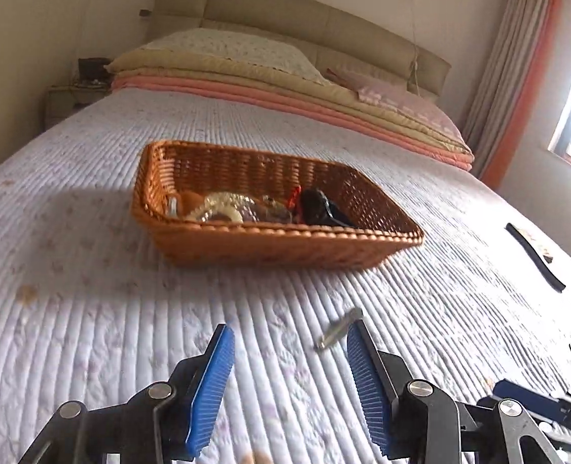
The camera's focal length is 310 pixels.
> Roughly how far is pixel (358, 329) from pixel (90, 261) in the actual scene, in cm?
23 cm.
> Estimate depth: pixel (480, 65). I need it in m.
1.84 m.
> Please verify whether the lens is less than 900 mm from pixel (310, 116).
No.
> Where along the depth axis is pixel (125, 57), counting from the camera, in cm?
91 cm.
